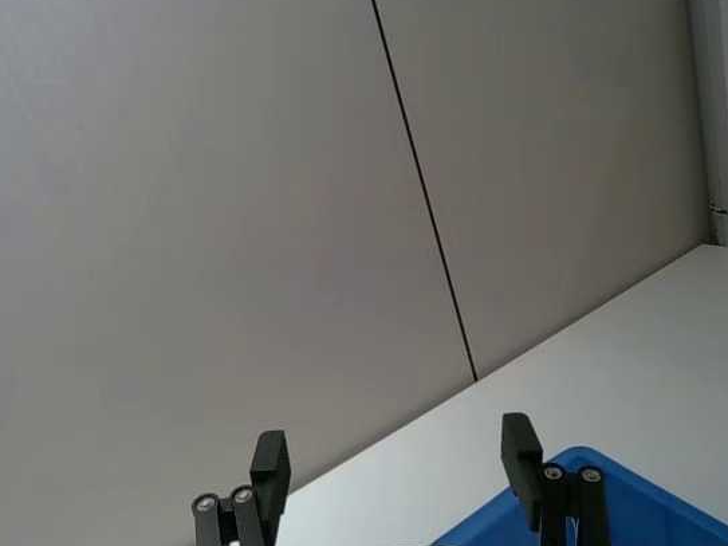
**Question:** Quick one: point (157, 534) or the box at (644, 518), which is farther out from the camera?
(1) point (157, 534)
(2) the box at (644, 518)
**Answer:** 1

**Question:** Measure the straight-line distance from point (22, 22) to the box at (644, 518).
(1) 52.4 centimeters
(2) 29.5 centimeters
**Answer:** 1

**Question:** Estimate the distance that separates point (380, 281) and point (157, 534).
(1) 30.2 centimeters
(2) 14.1 centimeters
**Answer:** 1

